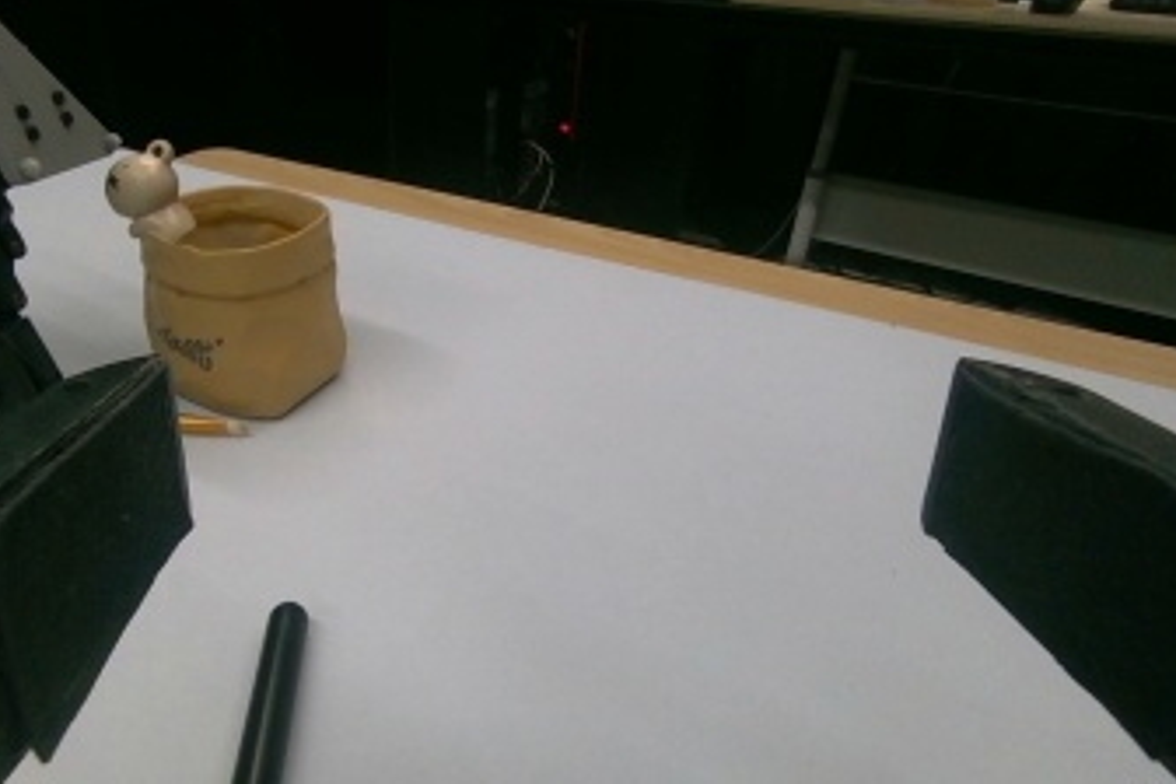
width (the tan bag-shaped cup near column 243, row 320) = 8 centimetres
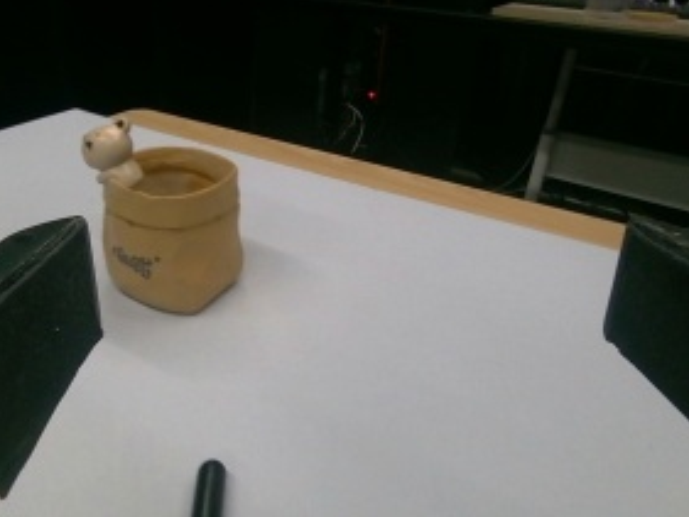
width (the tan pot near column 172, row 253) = 7 centimetres
